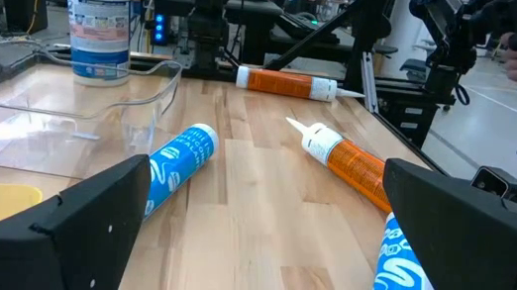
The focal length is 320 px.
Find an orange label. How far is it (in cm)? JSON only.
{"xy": [357, 166], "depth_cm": 39.0}
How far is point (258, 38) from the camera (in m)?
1.048
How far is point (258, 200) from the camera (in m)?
0.363
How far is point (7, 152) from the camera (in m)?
0.350
